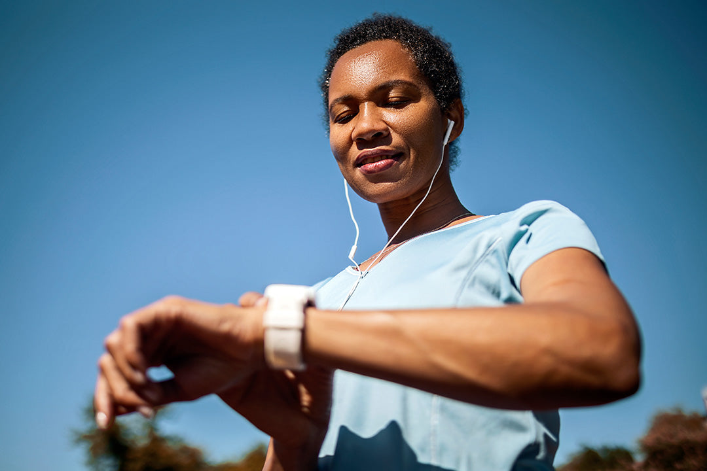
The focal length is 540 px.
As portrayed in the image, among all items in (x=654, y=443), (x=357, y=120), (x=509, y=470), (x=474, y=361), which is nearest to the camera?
(x=474, y=361)

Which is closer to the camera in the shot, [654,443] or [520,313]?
[520,313]

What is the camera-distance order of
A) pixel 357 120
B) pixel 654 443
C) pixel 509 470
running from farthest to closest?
1. pixel 654 443
2. pixel 357 120
3. pixel 509 470

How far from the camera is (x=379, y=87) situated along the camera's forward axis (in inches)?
97.1

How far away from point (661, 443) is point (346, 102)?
1654cm

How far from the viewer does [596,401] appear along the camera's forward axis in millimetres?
1114

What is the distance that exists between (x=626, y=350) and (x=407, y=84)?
5.63ft

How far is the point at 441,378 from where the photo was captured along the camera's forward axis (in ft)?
3.48

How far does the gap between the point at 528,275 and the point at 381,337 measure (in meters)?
0.63

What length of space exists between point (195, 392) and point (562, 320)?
0.82 meters

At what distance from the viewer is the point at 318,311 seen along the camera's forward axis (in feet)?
3.85

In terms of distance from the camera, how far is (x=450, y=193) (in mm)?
2646

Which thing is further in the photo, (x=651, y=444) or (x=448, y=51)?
(x=651, y=444)

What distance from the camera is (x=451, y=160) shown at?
3.26 meters

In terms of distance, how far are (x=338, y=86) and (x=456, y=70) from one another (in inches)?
32.2

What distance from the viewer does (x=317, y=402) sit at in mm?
1640

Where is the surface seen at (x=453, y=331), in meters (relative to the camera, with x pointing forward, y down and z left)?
(1.06, 0.19, -0.20)

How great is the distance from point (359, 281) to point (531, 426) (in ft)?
3.23

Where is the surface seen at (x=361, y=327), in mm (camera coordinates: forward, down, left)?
(1116, 191, -17)

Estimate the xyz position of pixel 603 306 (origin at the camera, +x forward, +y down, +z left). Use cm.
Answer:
(114, 15, -53)

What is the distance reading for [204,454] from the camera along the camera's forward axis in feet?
85.0

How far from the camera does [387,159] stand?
245cm

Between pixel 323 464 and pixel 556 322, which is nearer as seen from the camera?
pixel 556 322
